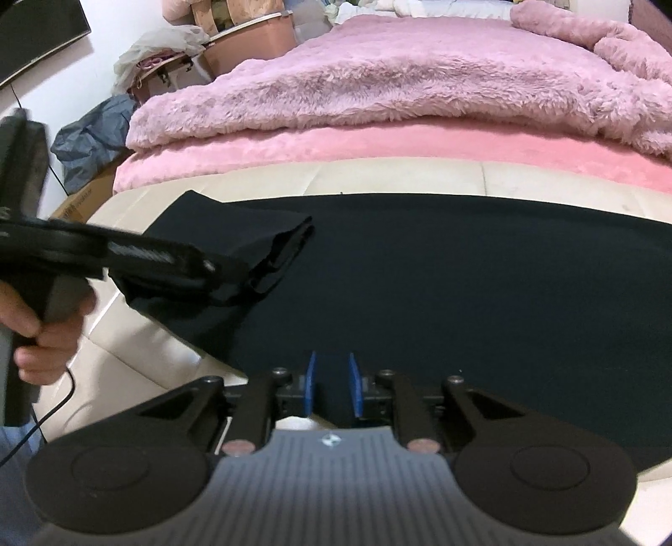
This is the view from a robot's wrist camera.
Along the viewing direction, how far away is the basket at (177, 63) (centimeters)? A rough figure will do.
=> 132 centimeters
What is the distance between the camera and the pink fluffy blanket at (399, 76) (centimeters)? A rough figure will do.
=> 36 centimeters
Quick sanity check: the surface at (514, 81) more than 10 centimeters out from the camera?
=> yes
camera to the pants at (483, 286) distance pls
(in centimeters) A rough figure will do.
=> 20 centimeters
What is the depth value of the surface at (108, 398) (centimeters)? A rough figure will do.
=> 23 centimeters
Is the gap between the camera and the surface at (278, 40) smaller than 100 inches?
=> yes
